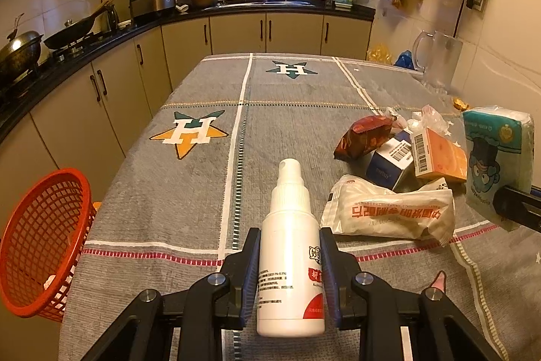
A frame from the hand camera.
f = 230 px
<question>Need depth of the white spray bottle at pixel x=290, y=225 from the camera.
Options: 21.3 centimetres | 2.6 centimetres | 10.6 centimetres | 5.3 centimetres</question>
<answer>10.6 centimetres</answer>
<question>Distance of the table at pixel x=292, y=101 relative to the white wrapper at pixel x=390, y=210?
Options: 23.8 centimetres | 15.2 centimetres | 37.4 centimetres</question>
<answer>23.8 centimetres</answer>
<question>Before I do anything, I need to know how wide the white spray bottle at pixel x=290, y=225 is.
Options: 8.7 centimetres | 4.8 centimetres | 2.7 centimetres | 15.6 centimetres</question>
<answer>2.7 centimetres</answer>
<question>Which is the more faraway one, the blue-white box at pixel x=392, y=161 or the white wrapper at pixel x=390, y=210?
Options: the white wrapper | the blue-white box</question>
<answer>the blue-white box</answer>
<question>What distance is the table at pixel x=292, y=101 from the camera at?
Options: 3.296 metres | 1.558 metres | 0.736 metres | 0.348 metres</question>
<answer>0.348 metres</answer>
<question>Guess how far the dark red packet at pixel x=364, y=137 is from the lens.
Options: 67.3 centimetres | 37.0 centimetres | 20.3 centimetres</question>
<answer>20.3 centimetres</answer>
